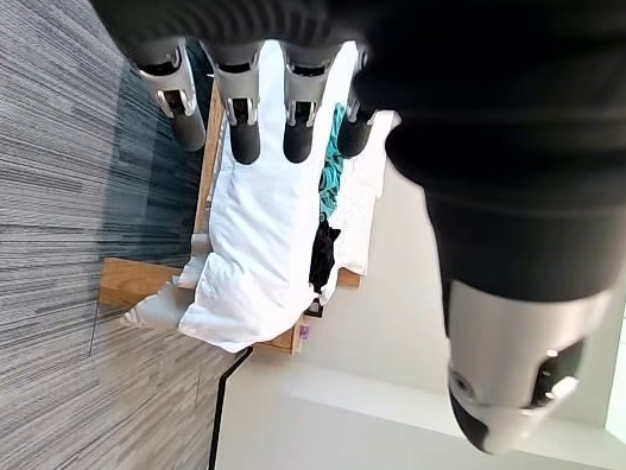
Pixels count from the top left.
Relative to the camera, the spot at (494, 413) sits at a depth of 0.4ft.
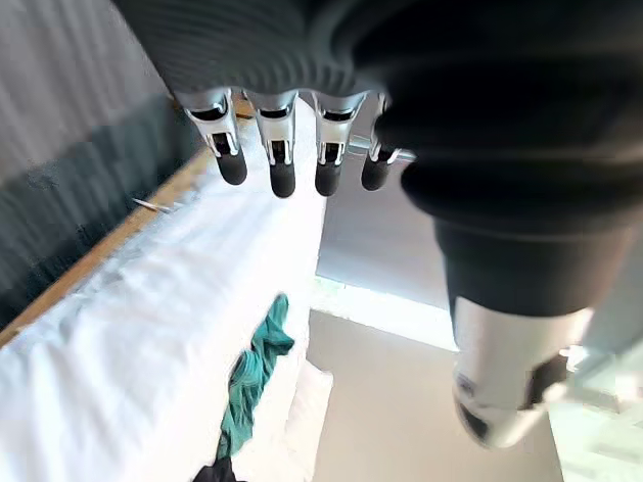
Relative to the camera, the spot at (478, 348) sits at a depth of 0.3ft.
